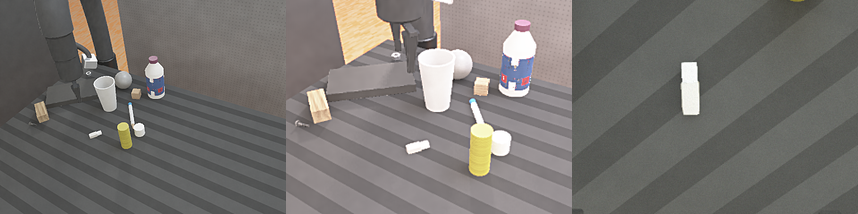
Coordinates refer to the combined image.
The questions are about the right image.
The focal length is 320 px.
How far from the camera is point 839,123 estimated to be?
27.8 cm

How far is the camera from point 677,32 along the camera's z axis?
0.257 metres

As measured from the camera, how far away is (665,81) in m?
0.264

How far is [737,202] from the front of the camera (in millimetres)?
288

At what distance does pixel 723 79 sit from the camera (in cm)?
26.6

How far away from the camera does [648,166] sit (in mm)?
277

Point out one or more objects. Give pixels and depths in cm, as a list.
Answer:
- plug (690, 89): 25.4 cm
